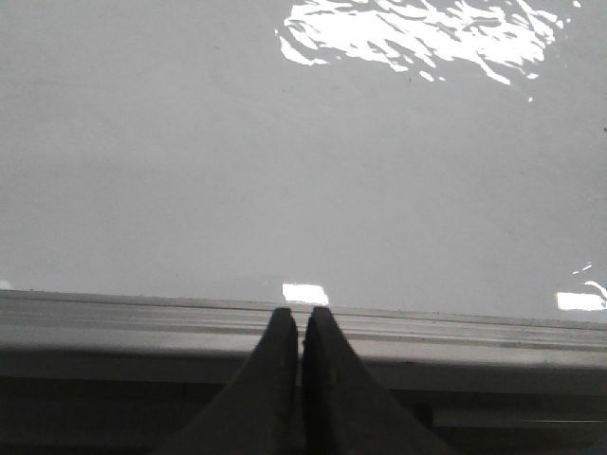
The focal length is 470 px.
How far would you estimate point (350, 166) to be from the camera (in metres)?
0.193

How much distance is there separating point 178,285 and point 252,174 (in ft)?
0.167

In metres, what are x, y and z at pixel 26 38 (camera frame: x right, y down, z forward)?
(-0.105, -0.064, 0.178)

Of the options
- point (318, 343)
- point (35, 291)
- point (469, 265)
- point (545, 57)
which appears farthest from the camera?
point (545, 57)

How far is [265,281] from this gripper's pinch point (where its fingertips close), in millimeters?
67

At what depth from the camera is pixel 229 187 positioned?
18.4 centimetres

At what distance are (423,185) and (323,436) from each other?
143mm

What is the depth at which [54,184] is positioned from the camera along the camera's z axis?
0.173 metres

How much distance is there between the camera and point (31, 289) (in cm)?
16.7

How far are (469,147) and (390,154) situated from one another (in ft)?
0.117

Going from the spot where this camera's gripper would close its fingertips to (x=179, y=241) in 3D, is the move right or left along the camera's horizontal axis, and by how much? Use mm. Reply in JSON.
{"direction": "left", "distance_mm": 47}

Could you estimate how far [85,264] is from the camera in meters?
0.171

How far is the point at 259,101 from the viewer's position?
19.0 cm

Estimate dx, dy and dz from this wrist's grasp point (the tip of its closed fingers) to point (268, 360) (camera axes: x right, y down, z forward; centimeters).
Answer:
(-0.6, -0.5, -3.1)

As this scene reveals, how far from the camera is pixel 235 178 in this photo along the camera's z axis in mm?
184

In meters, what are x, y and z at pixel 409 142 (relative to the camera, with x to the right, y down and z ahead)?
(0.045, -0.028, 0.199)

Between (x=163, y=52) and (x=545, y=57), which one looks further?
(x=545, y=57)

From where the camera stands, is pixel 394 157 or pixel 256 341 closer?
pixel 256 341

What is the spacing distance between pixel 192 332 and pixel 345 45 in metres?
0.132

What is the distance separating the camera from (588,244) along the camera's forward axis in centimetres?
20.5

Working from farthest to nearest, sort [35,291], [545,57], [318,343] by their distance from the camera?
[545,57] > [35,291] > [318,343]

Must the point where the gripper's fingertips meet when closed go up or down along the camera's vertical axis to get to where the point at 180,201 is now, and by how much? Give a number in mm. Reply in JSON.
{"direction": "up", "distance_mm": 36}

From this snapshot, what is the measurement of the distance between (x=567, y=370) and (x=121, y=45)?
0.715 feet

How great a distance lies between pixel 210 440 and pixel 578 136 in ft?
0.695

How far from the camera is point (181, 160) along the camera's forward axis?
0.182 m

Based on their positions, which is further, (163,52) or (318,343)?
(163,52)

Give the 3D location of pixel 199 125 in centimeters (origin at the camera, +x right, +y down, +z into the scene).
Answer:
(-4.1, -3.3, 18.5)
